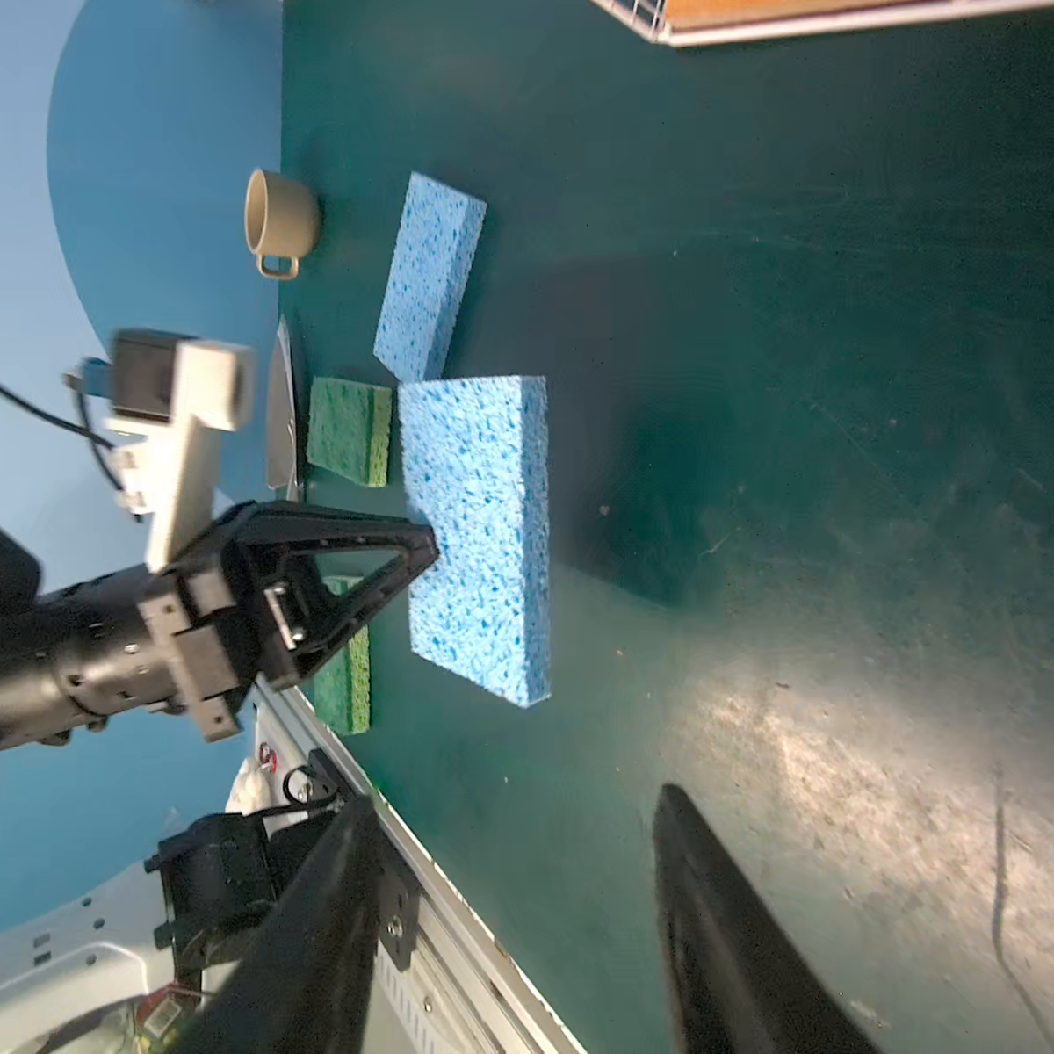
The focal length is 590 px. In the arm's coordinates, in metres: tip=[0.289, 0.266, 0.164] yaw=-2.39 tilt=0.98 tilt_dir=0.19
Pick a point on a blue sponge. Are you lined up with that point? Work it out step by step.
Blue sponge: at (472, 426)
Where the gripper would land if lowered vertically: (882, 666)
Error right in the image ~ -0.116 m
Error up in the image ~ 0.076 m
Image right, in the arm's axes = (cos(yaw), sin(yaw)) = (cos(-2.39), sin(-2.39)) = (-0.731, -0.683)
Image up, in the arm's axes = (-sin(yaw), cos(yaw)) = (0.683, -0.731)
Move = error right * image right + error up * image up = -0.116 * (-0.731, -0.683) + 0.076 * (0.683, -0.731) = (0.137, 0.024) m
Goal = tip + move = (0.289, 0.266) + (0.137, 0.024) = (0.426, 0.290) m
Length of the move = sqrt(0.137**2 + 0.024**2) = 0.139 m
Lined up (within 0.02 m)? 0.139 >= 0.02, so no
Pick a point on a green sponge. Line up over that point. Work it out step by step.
Green sponge: at (350, 426)
Where the gripper would land if lowered vertically: (882, 666)
Error right in the image ~ -0.366 m
Error up in the image ~ 0.100 m
Image right, in the arm's axes = (cos(yaw), sin(yaw)) = (cos(-2.39), sin(-2.39)) = (-0.731, -0.683)
Image up, in the arm's axes = (-sin(yaw), cos(yaw)) = (0.683, -0.731)
Move = error right * image right + error up * image up = -0.366 * (-0.731, -0.683) + 0.100 * (0.683, -0.731) = (0.336, 0.177) m
Goal = tip + move = (0.289, 0.266) + (0.336, 0.177) = (0.625, 0.443) m
Length of the move = sqrt(0.336**2 + 0.177**2) = 0.380 m
Lined up before moving (within 0.02 m)? 0.380 >= 0.02, so no
